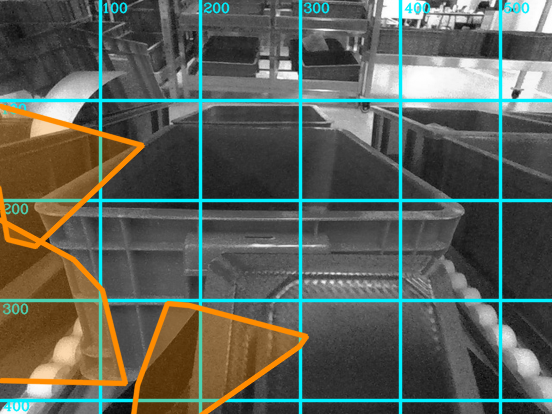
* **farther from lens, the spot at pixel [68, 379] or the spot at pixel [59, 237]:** The spot at pixel [68, 379]
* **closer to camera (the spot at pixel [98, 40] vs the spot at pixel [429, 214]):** The spot at pixel [429, 214]
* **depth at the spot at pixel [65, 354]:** 0.335 metres
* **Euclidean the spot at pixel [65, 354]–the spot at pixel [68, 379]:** 0.025 metres
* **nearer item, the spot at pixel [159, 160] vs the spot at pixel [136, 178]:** The spot at pixel [136, 178]
